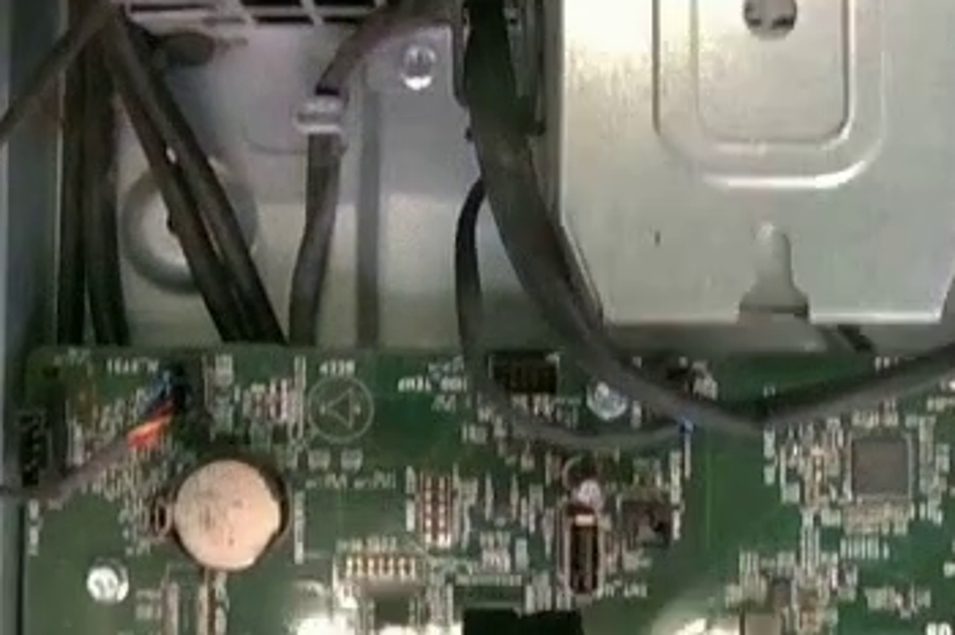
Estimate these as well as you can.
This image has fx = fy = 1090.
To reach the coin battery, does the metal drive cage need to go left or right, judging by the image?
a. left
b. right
a

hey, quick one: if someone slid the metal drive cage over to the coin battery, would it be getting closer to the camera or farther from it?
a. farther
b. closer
a

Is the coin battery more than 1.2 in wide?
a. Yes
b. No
b

